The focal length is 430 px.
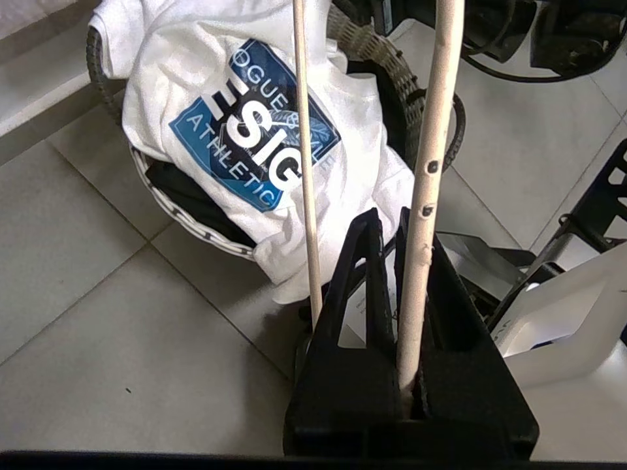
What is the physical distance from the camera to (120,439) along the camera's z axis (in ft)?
2.374

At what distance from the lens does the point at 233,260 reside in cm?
81.7

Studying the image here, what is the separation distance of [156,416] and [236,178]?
0.505 m

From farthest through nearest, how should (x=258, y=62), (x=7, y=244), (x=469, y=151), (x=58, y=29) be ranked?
1. (x=469, y=151)
2. (x=7, y=244)
3. (x=58, y=29)
4. (x=258, y=62)

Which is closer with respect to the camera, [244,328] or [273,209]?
[273,209]

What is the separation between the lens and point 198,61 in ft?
1.386

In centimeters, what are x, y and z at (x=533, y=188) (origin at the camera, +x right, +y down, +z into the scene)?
(57.8, -12.1, 106.4)

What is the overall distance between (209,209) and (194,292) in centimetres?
34.2

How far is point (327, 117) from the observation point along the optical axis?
47.3cm

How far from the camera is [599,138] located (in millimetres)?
1173

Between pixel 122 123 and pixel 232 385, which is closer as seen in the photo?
pixel 122 123

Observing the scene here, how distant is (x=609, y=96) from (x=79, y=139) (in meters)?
1.392

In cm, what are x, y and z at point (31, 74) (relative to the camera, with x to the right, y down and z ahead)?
(-38.1, -21.9, 61.5)

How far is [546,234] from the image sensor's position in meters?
1.063

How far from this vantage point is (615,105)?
1.212 metres

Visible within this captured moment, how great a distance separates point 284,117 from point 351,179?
10.8 cm

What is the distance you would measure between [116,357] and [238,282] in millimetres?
235

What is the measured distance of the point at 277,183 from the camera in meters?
0.469

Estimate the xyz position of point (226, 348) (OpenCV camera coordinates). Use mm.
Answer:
(-155, 207, 791)

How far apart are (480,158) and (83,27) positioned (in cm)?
83.9

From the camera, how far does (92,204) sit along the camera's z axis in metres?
0.757

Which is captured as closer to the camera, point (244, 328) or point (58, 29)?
point (58, 29)

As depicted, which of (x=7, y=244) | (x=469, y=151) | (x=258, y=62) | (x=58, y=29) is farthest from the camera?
(x=469, y=151)
